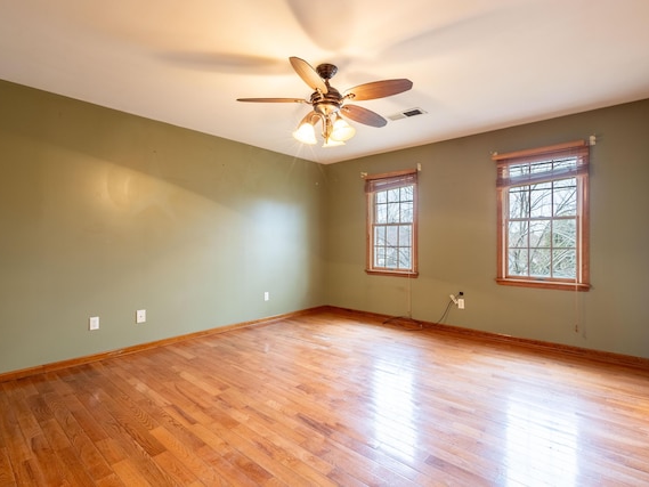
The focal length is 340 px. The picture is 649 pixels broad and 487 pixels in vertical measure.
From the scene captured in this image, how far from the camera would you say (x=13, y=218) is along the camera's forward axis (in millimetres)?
2959

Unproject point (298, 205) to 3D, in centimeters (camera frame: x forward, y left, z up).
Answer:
(542, 41, 60)

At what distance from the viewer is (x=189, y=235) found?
13.5 ft

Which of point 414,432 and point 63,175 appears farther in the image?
point 63,175

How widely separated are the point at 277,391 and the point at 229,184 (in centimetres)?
283

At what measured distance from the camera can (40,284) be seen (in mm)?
3084

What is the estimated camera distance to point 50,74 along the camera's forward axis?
2810 mm

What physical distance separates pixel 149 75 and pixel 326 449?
10.0 ft

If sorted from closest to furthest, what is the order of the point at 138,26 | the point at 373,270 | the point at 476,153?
1. the point at 138,26
2. the point at 476,153
3. the point at 373,270

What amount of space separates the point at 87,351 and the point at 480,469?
11.5 ft

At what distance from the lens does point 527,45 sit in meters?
2.30

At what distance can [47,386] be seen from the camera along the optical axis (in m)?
2.79

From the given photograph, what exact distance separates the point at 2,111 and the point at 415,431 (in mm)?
4081

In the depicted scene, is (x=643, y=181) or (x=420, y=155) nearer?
(x=643, y=181)

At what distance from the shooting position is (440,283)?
177 inches

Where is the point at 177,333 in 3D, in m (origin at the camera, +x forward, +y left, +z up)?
(3.99, 1.72, -1.05)

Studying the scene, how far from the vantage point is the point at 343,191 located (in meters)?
5.62

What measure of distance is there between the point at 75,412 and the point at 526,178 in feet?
15.3

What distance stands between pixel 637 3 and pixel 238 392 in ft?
11.8

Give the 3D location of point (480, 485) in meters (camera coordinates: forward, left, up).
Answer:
(1.61, -0.75, -1.16)

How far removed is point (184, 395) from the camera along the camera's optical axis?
2602 mm

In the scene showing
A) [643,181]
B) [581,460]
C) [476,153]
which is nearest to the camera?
[581,460]

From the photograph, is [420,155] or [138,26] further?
[420,155]
